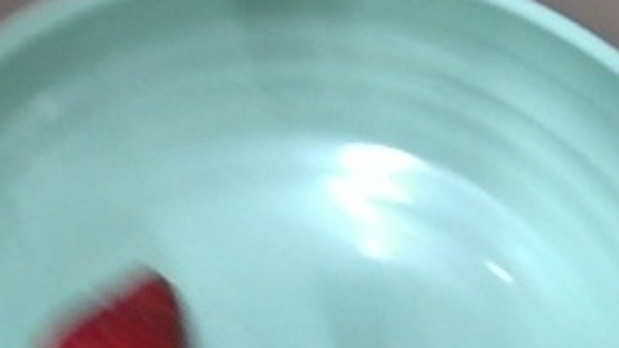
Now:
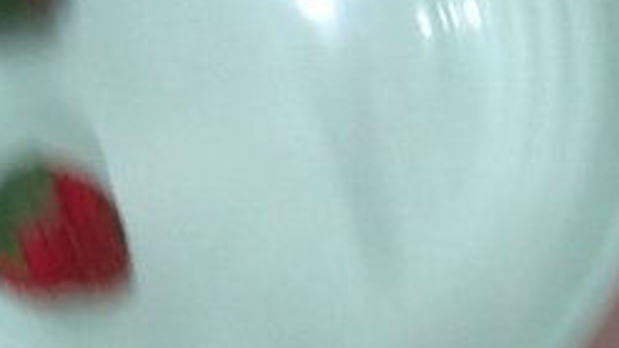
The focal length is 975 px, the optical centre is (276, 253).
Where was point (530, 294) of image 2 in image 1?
out of view
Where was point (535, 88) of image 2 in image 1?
out of view
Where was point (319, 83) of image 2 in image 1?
out of view
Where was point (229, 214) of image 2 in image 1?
out of view
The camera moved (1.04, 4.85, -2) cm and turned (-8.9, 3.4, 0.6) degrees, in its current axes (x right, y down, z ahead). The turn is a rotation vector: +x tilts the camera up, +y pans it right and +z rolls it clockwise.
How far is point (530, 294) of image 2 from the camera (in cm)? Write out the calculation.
Match in image 1: out of view, so can't triangulate
Depth by eye ~ 21.3 cm
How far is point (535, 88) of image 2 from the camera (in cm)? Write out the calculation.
Match in image 1: out of view, so can't triangulate
Depth by eye ~ 21.0 cm
